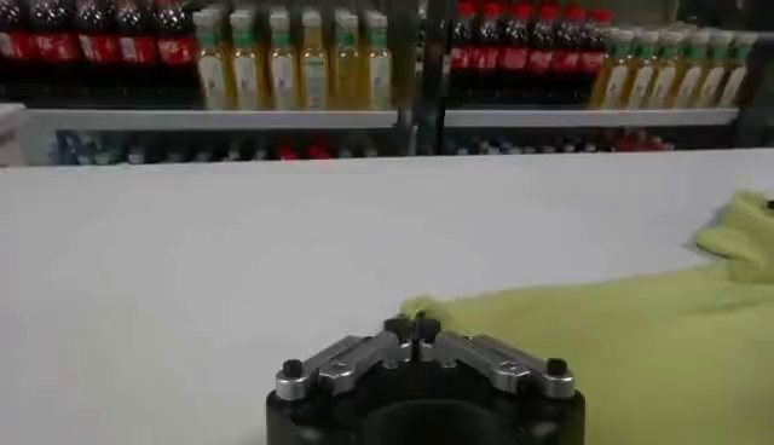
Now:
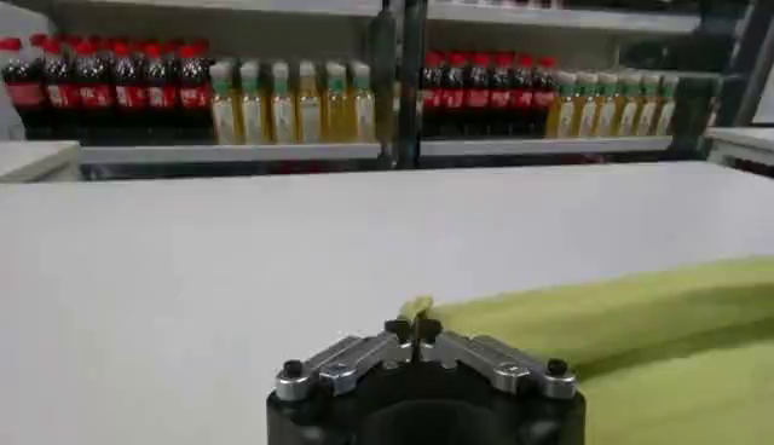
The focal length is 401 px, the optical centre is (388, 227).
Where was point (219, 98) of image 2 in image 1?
[206, 53]
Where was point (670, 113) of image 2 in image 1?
[739, 81]
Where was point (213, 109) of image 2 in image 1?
[199, 66]
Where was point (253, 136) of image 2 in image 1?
[247, 99]
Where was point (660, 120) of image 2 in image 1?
[727, 89]
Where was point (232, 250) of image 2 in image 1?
[178, 302]
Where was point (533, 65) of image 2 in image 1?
[582, 19]
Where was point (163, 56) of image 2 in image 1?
[137, 0]
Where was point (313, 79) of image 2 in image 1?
[319, 31]
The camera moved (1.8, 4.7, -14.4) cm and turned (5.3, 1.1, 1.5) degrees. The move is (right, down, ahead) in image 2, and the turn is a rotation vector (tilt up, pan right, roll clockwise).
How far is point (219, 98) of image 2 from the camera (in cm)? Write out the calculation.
In image 1: (206, 53)
Lens distortion: small
Corrected for the turn = (206, 53) rotated by (-5.3, -1.1, -1.5) degrees = (199, 99)
Parallax in x = 199 - 219 = -20 px
Pixels from centre = 199 - 388 = -189 px
Depth = (focal length * move right - pixels from centre * move ahead) / parallax = (401 * 1.8 - (-189) * (-14.4)) / (-20) = (721.8 - 2721.6) / (-20) = -1999.8 / (-20) = 100.0 cm
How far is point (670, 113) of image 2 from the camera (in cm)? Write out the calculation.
In image 1: (739, 81)
Lens distortion: small
Corrected for the turn = (739, 81) rotated by (-5.3, -1.1, -1.5) degrees = (712, 115)
Parallax in x = 712 - 670 = 42 px
Pixels from centre = 712 - 388 = 324 px
Depth = (focal length * move right - pixels from centre * move ahead) / parallax = (401 * 1.8 - 324 * (-14.4)) / 42 = (721.8 - (-4665.6)) / 42 = 5387.4 / 42 = 128.3 cm
